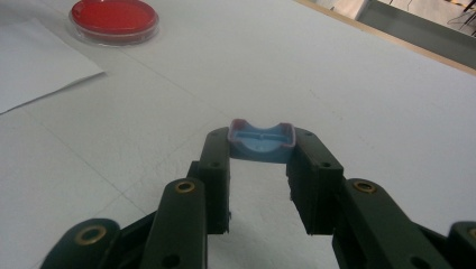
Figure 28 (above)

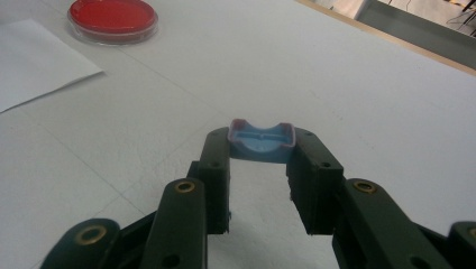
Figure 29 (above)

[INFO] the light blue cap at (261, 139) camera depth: 3in
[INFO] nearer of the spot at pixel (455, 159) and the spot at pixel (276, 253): the spot at pixel (276, 253)
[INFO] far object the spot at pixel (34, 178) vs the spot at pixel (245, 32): the spot at pixel (245, 32)
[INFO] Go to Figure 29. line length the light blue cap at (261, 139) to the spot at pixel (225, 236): 3in
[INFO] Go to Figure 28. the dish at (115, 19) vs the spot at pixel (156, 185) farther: the dish at (115, 19)
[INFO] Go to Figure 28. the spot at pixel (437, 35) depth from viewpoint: 52in
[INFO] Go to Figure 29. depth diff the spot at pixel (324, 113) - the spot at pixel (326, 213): 6in
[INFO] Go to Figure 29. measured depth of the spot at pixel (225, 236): 5in
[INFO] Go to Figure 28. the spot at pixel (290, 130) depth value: 3in
